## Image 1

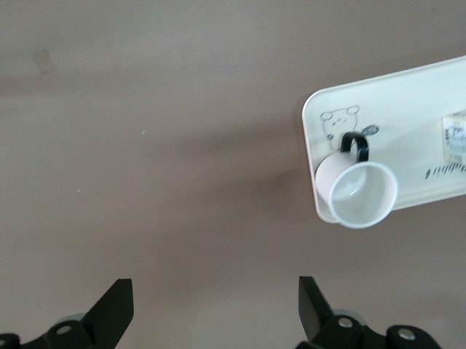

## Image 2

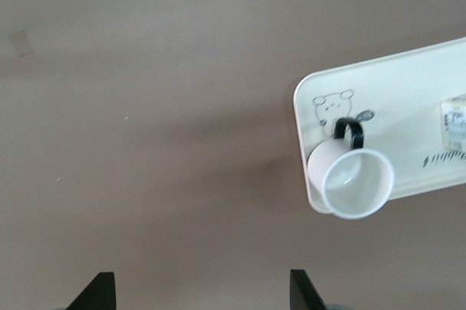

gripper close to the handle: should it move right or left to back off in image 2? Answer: Left
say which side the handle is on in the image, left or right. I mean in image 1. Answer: Right
